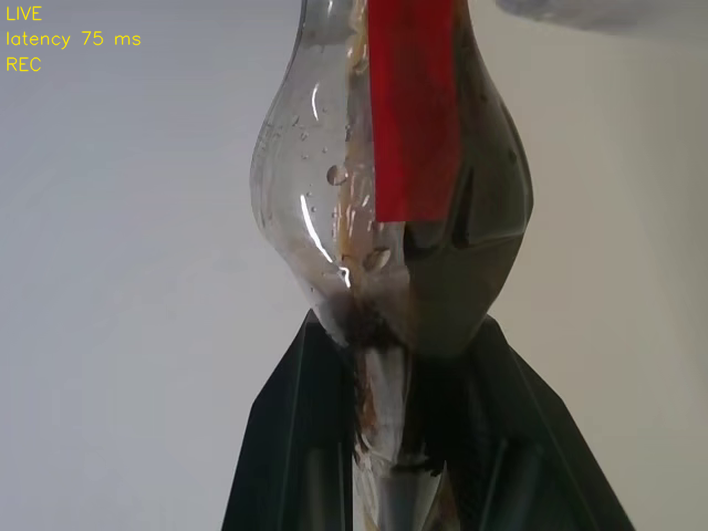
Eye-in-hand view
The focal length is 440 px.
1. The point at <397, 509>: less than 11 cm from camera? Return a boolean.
True
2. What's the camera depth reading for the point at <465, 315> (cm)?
The point at <465, 315> sits about 6.6 cm away.
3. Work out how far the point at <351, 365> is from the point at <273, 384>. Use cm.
roughly 1.2 cm
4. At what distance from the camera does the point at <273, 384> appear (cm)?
Roughly 6.5 cm.
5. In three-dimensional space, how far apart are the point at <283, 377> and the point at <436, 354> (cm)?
I'd say 2.3 cm.
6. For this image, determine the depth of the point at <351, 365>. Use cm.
It's 6.8 cm away.
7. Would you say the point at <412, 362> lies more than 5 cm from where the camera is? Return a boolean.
True
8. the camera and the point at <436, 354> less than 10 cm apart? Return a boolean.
True
